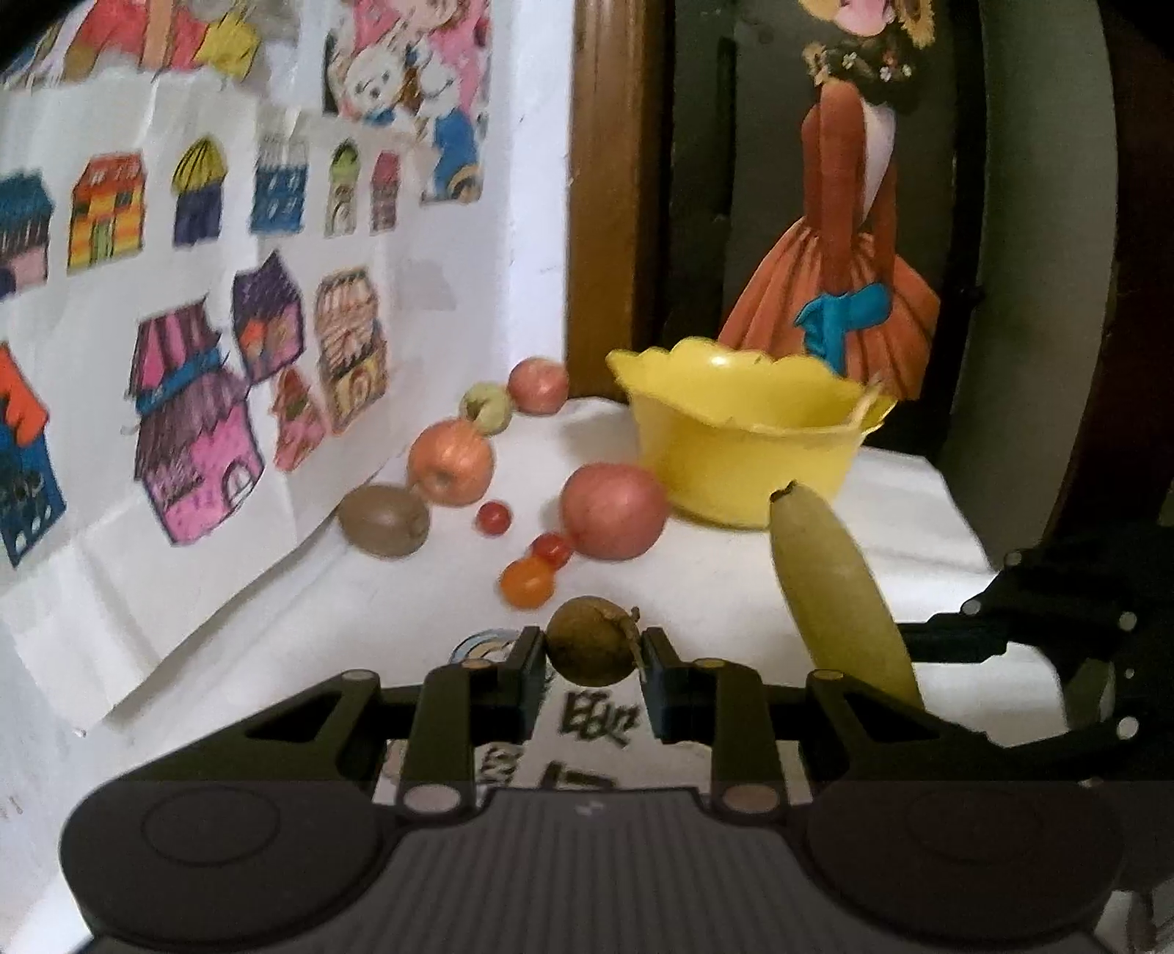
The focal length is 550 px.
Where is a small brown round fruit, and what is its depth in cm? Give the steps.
Location: (591, 643)
Edge pixels: (592, 596), (592, 687)
Apparent size = 687 - 596 = 91 px
True size ≈ 2.7 cm
Distance from the camera = focal length * true size / apparent size = 550 * 2.7 / 91 = 16.3 cm
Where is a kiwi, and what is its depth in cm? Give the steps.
Location: (384, 522)
Edge pixels: (383, 483), (383, 559)
Apparent size = 559 - 483 = 76 px
True size ≈ 5.0 cm
Distance from the camera = focal length * true size / apparent size = 550 * 5.0 / 76 = 36.2 cm
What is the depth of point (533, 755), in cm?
22.7
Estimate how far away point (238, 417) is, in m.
0.239
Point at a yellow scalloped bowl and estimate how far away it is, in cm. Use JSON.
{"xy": [742, 441], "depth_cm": 33.2}
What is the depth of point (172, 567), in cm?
20.4
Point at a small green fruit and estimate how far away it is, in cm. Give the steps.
Location: (486, 408)
Edge pixels: (470, 387), (508, 425)
Apparent size = sqrt((508 - 470)^2 + (425 - 387)^2) = 54 px
True size ≈ 5.3 cm
Distance from the camera = focal length * true size / apparent size = 550 * 5.3 / 54 = 54.0 cm
